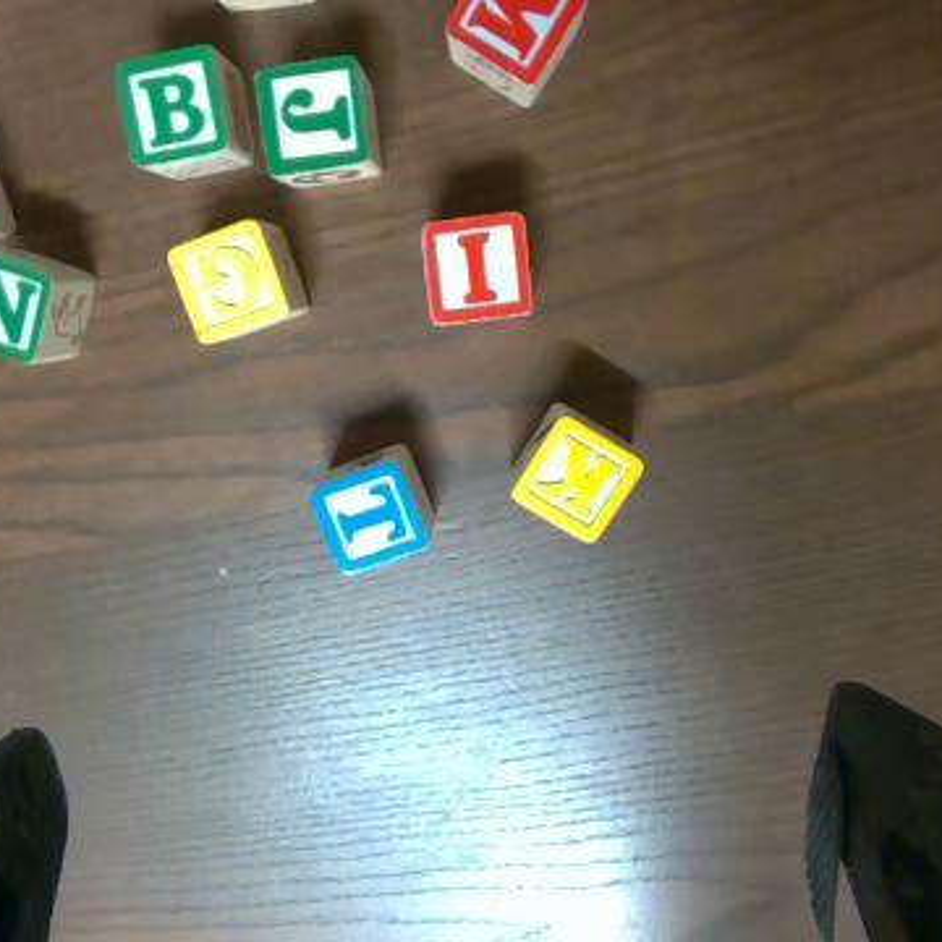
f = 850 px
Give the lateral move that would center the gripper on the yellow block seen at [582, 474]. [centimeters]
Right: 5.0cm

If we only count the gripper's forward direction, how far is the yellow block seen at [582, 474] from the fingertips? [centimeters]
16.3cm

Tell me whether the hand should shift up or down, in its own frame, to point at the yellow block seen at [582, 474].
Down

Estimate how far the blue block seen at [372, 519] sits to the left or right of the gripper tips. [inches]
Left: 0.5in

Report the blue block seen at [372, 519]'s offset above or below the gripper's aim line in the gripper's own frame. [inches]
Down: 2.2in

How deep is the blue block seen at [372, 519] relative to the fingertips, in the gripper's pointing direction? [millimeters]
165mm

